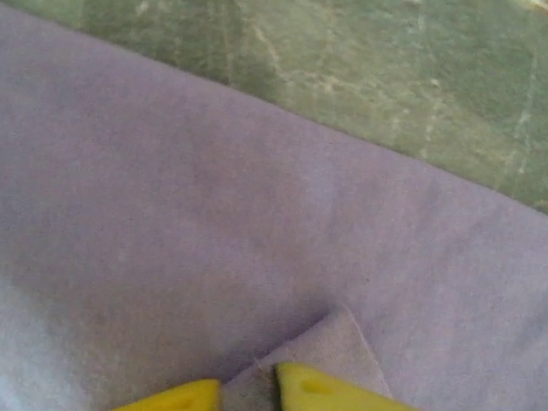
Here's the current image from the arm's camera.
Query: Need depth of the shirt at pixel x=107, y=228 from the camera.
Result: about 9.4 cm
Query: Between point x=180, y=117 and the shirt at pixel x=107, y=228, what's the distance?
Result: about 2.8 cm
Query: Distance of point x=49, y=292 from camera < 7 cm?
Result: nope
Query: How far does the camera sit from point x=355, y=209?
Result: about 10.5 cm
Query: Ranking point x=249, y=360 and point x=180, y=117 by distance from the camera, which comes out farther?
Result: point x=249, y=360
Query: Estimate how far point x=131, y=206 lies from point x=49, y=292 in the physical scene.
Result: about 2.6 cm
Query: I need the actual distance from point x=203, y=52 to point x=249, y=360, not the on-screen one.
Result: about 7.1 cm
Query: Point x=131, y=206 is how far from the camera?
Result: about 9.3 cm
